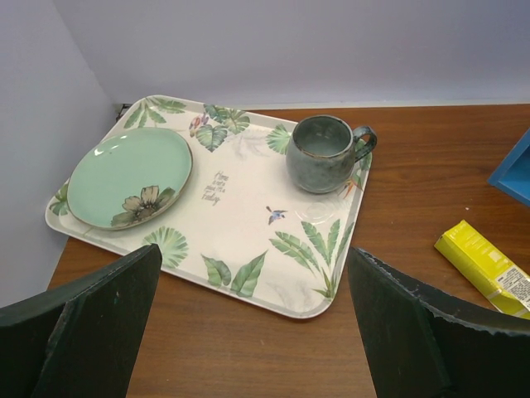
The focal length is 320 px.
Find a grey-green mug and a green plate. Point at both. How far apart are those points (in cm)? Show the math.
Grey-green mug: pixel (315, 167), depth ≈ 41.7 cm
Green plate: pixel (133, 176), depth ≈ 51.1 cm
Gap across the image ≈ 27.6 cm
Depth gap = 51.1 − 41.7 = 9.4 cm
Straight-line distance = √(gap across the image² + depth gap²) = √(27.6² + 9.4²) = 29.2 cm
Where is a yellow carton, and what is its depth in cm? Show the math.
Location: (492, 273)
Edge pixels: (476, 286), (505, 256)
Size in pixels = √((505 − 476)² + (286 − 256)²) = 42 px
Physical size ≈ 4.9 cm
Depth = focal length × physical size / size in pixels = 320 × 4.9 / 42 = 37.3 cm
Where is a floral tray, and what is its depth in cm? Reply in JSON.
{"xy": [245, 235], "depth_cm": 44.9}
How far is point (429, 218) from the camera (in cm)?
45.1
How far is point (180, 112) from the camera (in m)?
0.60
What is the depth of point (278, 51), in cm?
54.1
